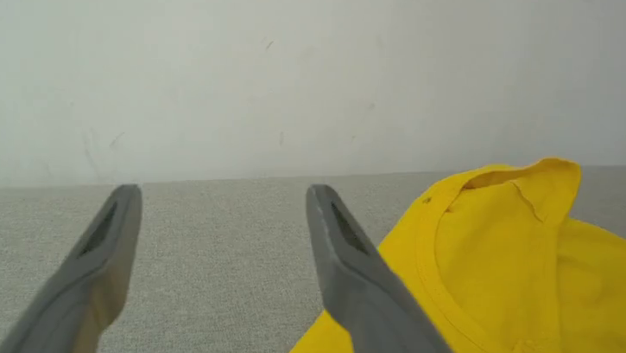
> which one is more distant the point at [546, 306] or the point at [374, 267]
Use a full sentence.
Of the point at [546, 306] and the point at [374, 267], the one with the larger depth is the point at [546, 306].
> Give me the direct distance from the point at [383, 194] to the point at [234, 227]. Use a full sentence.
The distance from the point at [383, 194] to the point at [234, 227] is 0.167 m.
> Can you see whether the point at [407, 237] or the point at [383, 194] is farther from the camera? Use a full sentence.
Looking at the point at [407, 237] and the point at [383, 194], the one further back is the point at [383, 194].
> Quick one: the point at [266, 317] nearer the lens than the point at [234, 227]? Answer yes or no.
Yes
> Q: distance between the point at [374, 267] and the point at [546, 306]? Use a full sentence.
Between the point at [374, 267] and the point at [546, 306], the distance is 0.249 m.
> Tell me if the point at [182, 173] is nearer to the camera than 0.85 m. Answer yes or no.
Yes
